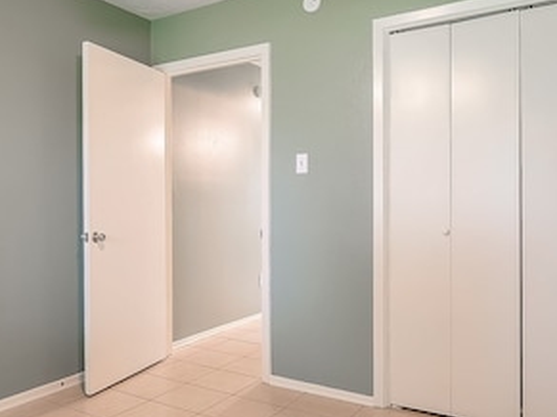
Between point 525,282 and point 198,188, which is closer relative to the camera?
point 525,282

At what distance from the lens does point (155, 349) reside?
3524 millimetres

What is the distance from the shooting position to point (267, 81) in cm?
316

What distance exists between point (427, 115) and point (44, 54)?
7.02ft

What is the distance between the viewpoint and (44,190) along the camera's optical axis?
2860 mm

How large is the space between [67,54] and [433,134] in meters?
2.12

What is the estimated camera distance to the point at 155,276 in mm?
3479

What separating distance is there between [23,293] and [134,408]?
2.82ft

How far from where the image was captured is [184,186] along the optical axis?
4.00 metres

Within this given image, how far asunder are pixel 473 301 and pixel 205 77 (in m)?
2.55

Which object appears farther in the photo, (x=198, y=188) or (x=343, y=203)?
(x=198, y=188)

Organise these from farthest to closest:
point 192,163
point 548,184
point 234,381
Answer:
point 192,163 → point 234,381 → point 548,184

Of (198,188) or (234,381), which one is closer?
(234,381)

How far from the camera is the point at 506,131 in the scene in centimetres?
266

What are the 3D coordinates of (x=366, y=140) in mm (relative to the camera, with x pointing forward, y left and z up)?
(2915, -452, 380)

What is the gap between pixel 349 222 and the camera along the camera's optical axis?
2991mm

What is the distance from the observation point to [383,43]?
2.87 m

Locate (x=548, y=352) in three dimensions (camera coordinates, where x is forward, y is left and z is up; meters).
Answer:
(2.67, -1.18, -0.63)

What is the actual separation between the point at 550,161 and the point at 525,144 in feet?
0.41

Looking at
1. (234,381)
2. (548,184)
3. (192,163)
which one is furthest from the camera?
(192,163)

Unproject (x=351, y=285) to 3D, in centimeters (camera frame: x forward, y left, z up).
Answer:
(301, -37, -40)

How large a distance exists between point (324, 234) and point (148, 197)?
3.81 feet

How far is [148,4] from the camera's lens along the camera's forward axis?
10.9 feet
